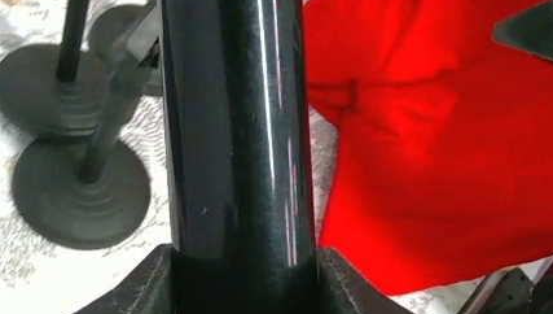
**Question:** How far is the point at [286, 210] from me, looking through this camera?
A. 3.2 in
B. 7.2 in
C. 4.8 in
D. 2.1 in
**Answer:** C.

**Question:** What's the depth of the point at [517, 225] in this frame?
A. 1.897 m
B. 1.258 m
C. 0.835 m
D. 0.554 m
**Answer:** D.

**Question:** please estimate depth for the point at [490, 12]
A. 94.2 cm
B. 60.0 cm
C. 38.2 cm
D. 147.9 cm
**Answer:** B.

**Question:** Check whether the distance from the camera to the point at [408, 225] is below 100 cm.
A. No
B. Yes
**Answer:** B.

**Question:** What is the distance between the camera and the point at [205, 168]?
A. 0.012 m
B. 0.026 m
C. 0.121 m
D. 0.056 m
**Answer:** C.

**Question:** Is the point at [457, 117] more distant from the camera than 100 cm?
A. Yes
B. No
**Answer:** B.

